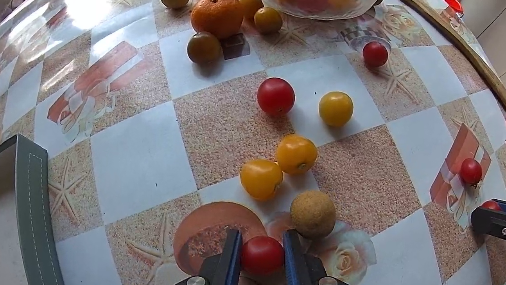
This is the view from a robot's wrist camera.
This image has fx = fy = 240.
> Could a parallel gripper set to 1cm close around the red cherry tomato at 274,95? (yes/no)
no
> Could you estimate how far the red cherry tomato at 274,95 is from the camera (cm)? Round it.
I'd say 13cm.
